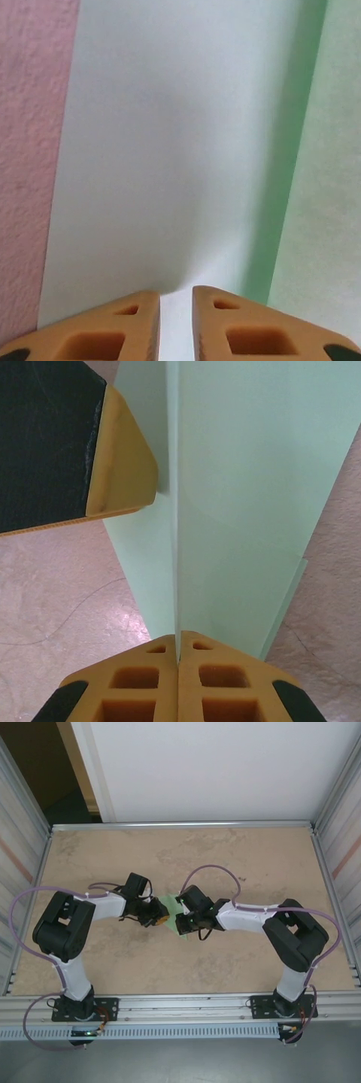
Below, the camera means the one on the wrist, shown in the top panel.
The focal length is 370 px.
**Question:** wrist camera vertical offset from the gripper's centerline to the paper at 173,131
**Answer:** 2 inches up

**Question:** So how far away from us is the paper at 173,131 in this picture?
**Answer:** Approx. 3 inches

